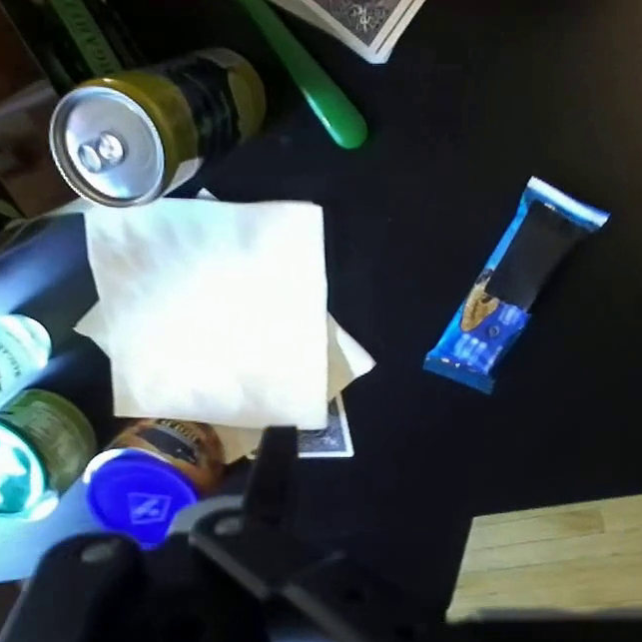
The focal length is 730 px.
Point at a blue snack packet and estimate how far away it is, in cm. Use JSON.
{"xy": [512, 285], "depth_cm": 46.2}
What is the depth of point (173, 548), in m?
0.118
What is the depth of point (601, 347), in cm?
48.0
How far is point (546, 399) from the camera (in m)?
0.505
